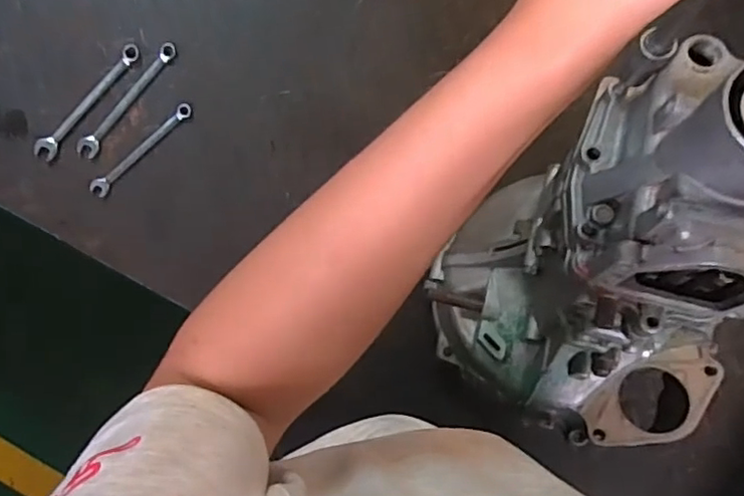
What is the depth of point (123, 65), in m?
0.718
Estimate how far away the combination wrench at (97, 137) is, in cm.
73.9
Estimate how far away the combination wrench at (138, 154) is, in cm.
72.7
